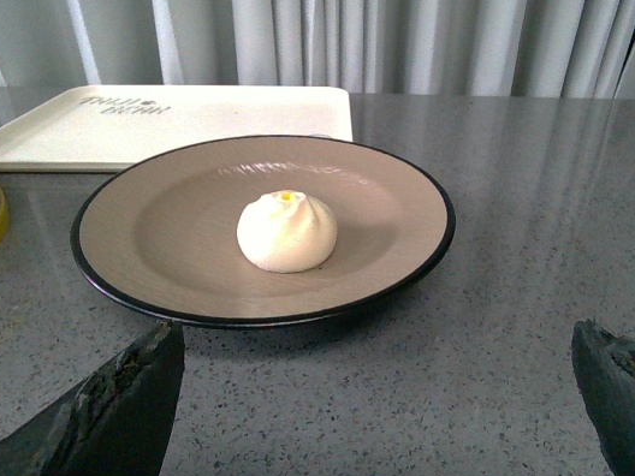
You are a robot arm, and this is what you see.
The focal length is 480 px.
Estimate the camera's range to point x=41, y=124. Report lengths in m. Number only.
0.577
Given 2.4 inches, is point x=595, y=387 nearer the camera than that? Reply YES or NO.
NO
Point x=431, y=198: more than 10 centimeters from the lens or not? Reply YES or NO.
YES
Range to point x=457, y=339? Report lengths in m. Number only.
0.264
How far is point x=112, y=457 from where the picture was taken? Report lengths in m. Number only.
0.075
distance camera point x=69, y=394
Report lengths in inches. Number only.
3.0
